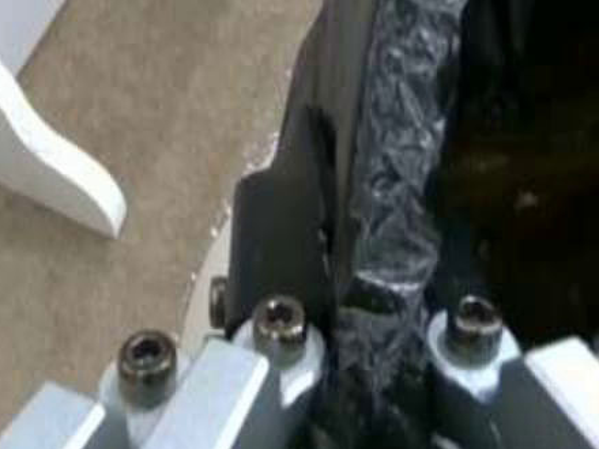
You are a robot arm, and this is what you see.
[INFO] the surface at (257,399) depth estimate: 8.4 centimetres
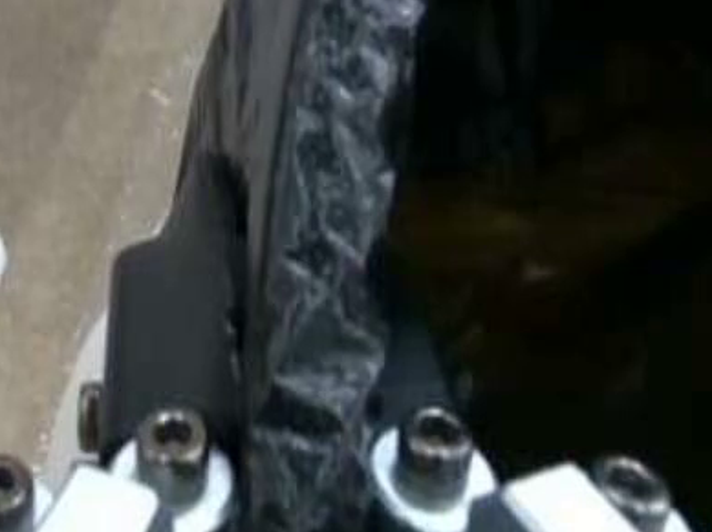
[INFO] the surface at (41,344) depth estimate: 65.9 centimetres
